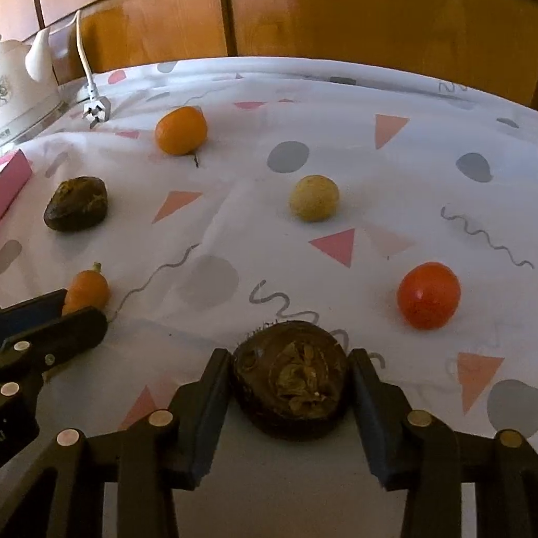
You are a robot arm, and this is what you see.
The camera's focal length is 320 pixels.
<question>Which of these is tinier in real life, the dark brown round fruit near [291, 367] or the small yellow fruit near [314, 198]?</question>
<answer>the small yellow fruit</answer>
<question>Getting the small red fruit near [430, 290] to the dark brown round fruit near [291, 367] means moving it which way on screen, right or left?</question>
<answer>left</answer>
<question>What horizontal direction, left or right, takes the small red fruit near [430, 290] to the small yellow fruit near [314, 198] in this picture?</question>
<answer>left</answer>
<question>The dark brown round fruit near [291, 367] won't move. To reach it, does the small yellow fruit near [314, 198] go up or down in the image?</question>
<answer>down</answer>
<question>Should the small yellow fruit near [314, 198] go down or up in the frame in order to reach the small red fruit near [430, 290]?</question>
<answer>down</answer>
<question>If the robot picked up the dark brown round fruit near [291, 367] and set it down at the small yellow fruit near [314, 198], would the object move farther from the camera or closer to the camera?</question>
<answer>farther</answer>
